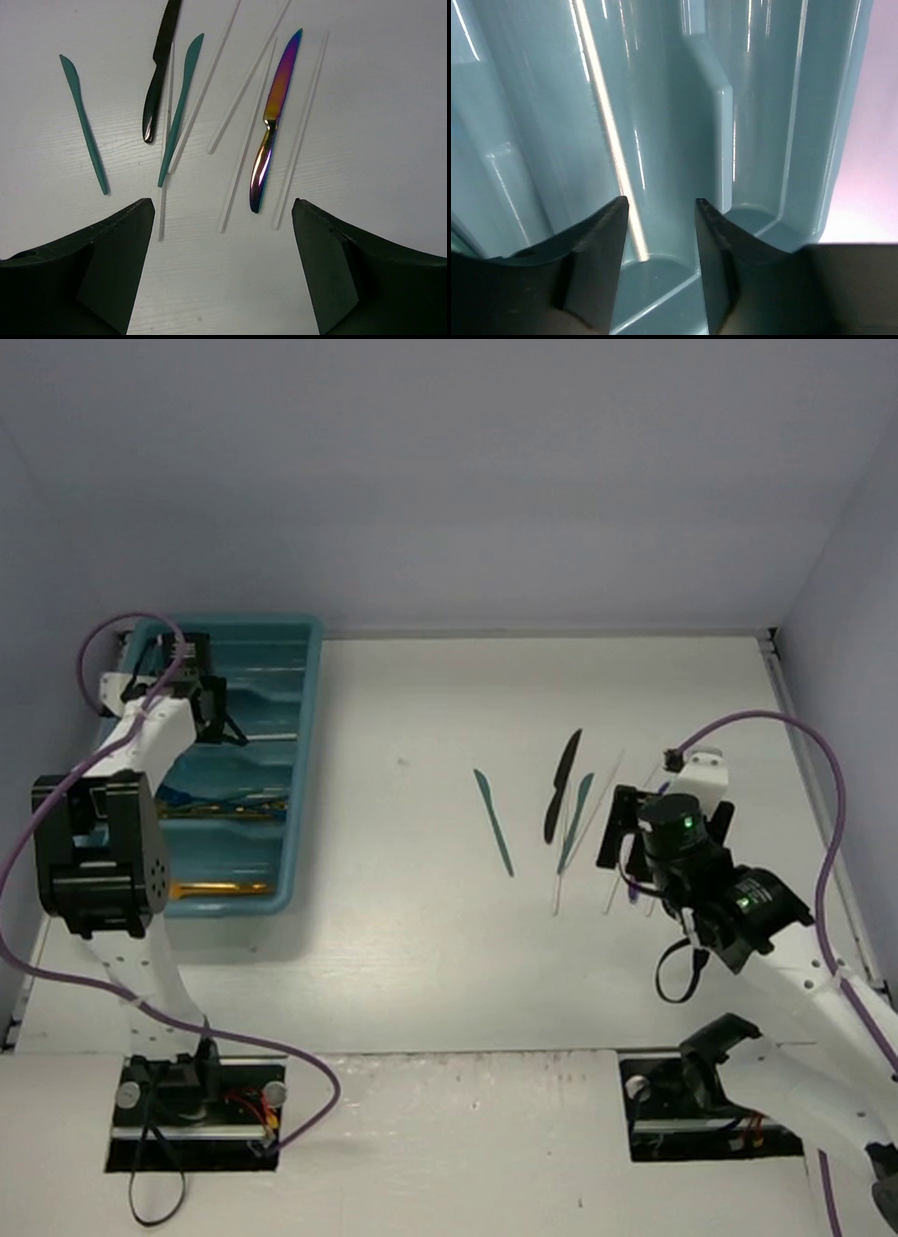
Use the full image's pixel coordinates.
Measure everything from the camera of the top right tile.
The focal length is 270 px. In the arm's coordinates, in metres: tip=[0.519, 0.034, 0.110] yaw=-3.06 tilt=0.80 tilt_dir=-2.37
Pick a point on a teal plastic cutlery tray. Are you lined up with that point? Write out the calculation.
Teal plastic cutlery tray: pixel (717, 112)
Spot straight below the gripper: (601, 162)
Offset right in the picture: about 0.049 m
Offset up in the picture: about 0.042 m
Picture right, in the arm's axes = (cos(yaw), sin(yaw)) = (cos(-3.06), sin(-3.06)) = (-0.997, -0.082)
Picture up, in the arm's axes = (-sin(yaw), cos(yaw)) = (0.082, -0.997)
Move = offset right * picture right + offset up * picture up = 0.049 * (-0.997, -0.082) + 0.042 * (0.082, -0.997) = (-0.045, -0.046) m
Target = tip + move = (0.519, 0.034) + (-0.045, -0.046) = (0.474, -0.012) m
Length of the move = sqrt((-0.045)^2 + (-0.046)^2) = 0.064 m
Lined up (within 0.02 m)? 0.064 >= 0.02, so no
